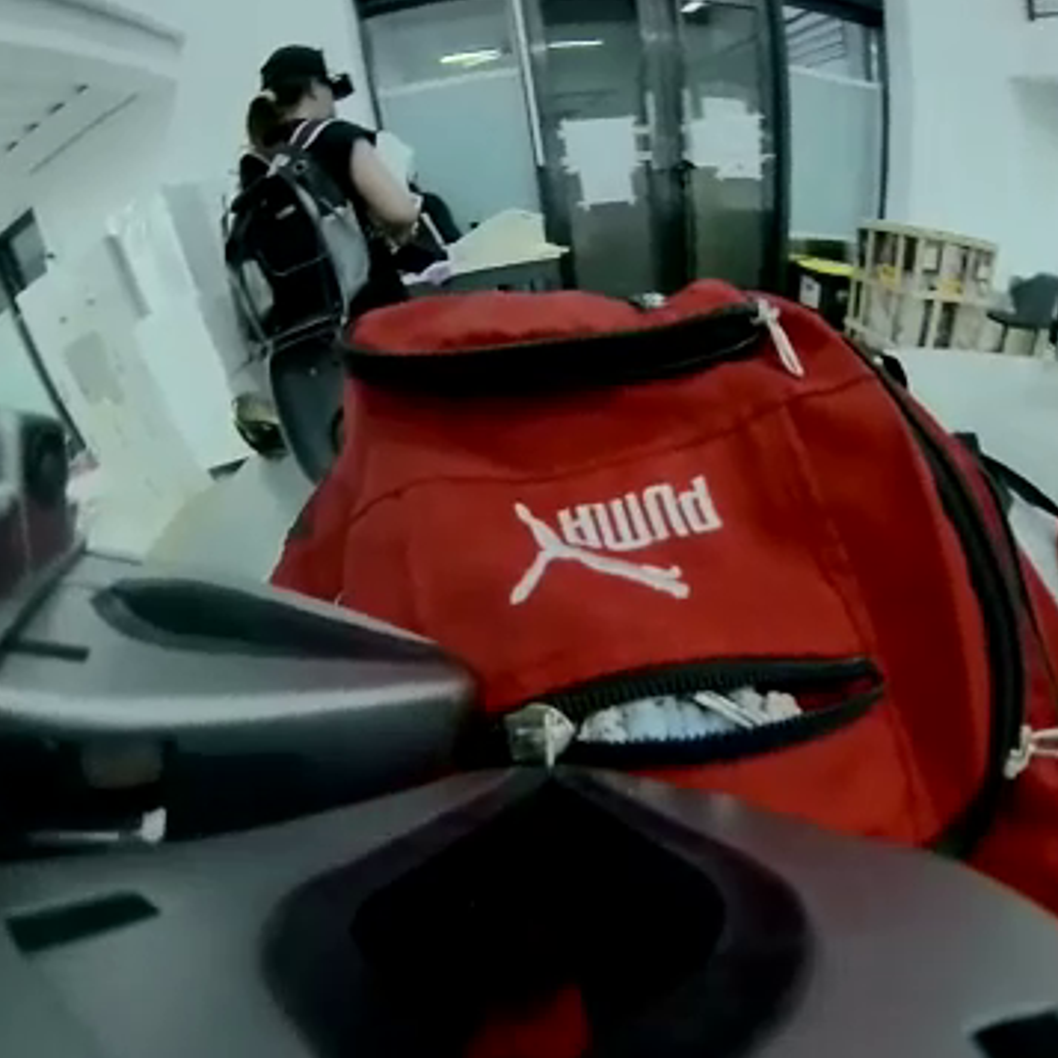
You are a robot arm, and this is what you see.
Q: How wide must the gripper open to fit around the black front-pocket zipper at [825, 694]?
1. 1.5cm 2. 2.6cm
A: 2.
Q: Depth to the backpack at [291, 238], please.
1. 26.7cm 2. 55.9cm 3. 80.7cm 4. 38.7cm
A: 3.
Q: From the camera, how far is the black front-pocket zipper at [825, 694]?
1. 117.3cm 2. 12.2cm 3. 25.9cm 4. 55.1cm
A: 2.
